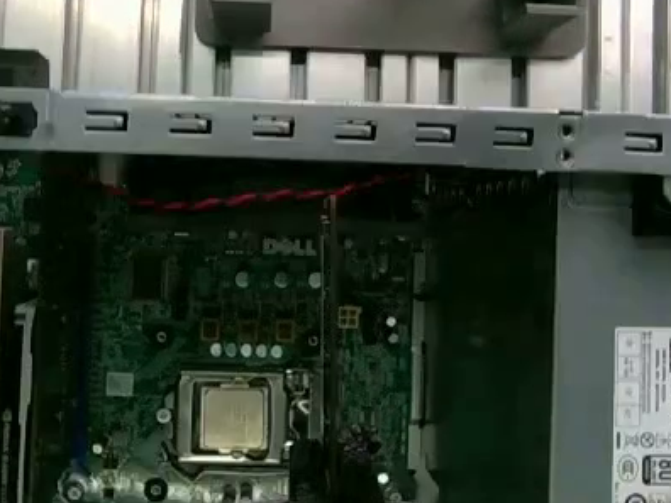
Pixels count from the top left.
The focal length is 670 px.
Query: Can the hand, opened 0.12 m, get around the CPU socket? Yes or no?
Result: yes
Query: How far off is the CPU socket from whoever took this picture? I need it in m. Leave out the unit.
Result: 0.33
